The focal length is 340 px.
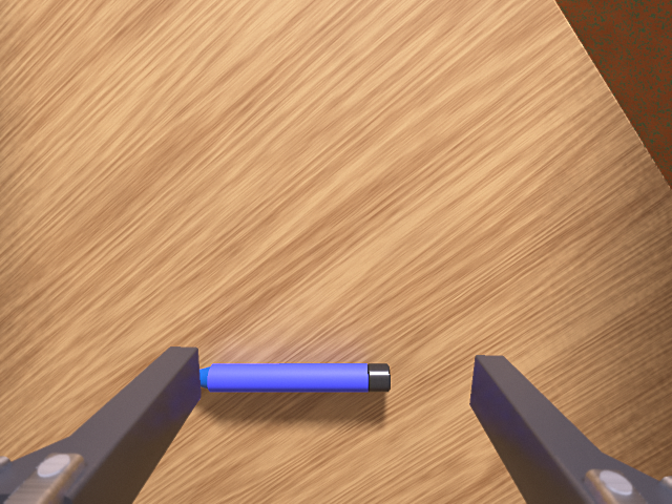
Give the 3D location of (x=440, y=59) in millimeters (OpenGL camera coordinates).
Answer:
(56, 103, -184)

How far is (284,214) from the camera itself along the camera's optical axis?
202 mm

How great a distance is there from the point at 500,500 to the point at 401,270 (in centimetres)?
17.6

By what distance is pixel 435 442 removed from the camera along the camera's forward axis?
0.227 metres

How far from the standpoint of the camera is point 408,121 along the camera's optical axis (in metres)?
0.190

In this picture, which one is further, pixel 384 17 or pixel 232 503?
pixel 232 503

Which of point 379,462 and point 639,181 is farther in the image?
point 379,462

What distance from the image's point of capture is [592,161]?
0.626 feet

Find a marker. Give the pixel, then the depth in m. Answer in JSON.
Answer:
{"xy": [297, 377], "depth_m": 0.205}

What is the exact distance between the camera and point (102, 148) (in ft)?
0.652

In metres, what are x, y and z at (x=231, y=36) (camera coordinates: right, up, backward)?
(-0.056, 0.116, -0.185)

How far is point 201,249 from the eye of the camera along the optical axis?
0.208m

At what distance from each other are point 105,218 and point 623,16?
2.039 ft

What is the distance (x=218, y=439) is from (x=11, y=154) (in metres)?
0.217

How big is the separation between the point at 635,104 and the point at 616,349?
1.596 ft

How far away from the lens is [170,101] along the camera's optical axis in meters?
0.192

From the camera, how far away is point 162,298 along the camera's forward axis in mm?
215

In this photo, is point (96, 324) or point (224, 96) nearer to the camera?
point (224, 96)
